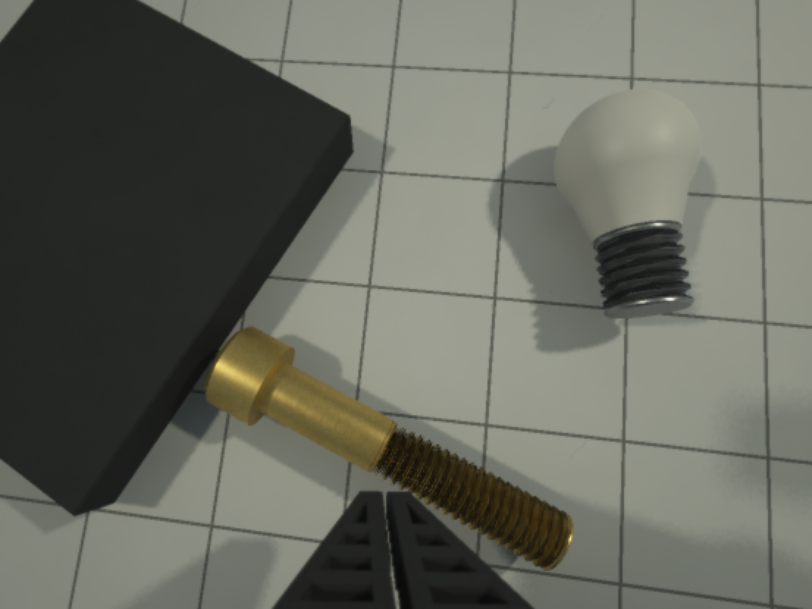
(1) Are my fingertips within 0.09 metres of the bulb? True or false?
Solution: False.
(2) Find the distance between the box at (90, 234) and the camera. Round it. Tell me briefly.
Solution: Its depth is about 0.17 metres.
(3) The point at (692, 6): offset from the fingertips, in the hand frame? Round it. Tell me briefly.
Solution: 0.13 metres to the right, 0.16 metres up and 0.12 metres forward.
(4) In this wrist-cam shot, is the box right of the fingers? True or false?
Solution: False.
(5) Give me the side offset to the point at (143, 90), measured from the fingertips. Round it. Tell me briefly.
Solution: That's 0.09 metres to the left.
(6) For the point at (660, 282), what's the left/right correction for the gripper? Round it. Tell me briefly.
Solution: My estimate is 0.09 metres to the right.
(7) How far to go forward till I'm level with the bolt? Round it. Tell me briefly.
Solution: 0.03 metres in the pointing direction.
